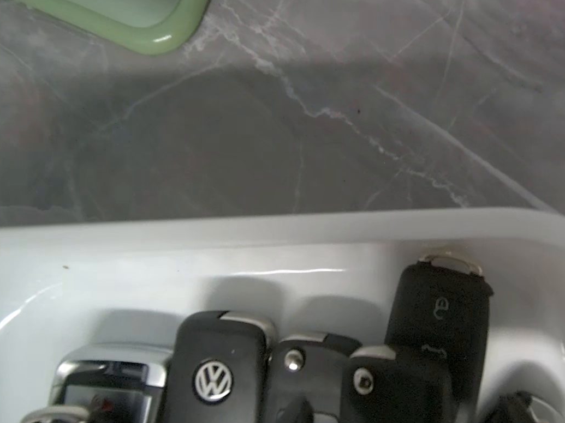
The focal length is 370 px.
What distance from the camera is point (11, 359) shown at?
0.18 meters

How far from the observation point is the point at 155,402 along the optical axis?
0.14 metres

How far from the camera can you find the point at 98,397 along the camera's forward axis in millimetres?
151

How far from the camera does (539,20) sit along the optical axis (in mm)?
118

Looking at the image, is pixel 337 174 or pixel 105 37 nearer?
pixel 337 174

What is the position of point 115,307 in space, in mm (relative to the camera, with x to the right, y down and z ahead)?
(-59, 34, 165)

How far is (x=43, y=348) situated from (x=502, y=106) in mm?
196

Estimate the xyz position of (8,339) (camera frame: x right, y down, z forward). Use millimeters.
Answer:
(-99, 46, 179)

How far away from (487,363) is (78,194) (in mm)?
170

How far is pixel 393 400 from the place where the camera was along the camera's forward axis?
0.10 m

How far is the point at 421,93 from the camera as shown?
13.2 centimetres

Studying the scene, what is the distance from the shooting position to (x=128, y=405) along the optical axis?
0.15 metres

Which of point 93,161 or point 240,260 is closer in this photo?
point 240,260

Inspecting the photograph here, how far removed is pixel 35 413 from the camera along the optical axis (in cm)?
14.5

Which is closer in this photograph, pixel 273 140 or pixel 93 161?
pixel 273 140

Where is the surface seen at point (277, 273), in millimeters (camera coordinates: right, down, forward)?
(0, 21, 141)

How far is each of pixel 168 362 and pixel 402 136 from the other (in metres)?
0.11

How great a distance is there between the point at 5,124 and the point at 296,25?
122 mm

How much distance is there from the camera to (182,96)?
0.531 feet

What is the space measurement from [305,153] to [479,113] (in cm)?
6.8

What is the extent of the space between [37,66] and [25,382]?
11.6 centimetres
